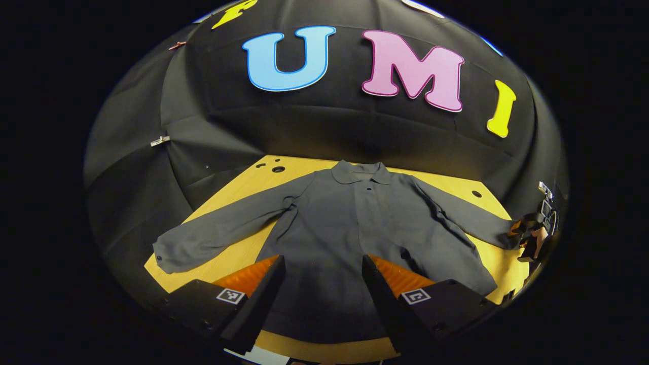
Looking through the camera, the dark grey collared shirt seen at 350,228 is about thirteen inches away.
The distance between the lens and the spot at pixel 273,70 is fifteen inches.
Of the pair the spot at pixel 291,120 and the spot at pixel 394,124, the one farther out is the spot at pixel 291,120.
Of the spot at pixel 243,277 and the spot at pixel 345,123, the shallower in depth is the spot at pixel 243,277.
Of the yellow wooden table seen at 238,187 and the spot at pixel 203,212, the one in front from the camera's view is the spot at pixel 203,212.
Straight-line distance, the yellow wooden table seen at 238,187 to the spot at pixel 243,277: nineteen inches.
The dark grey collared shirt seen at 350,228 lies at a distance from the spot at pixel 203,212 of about seventeen inches.
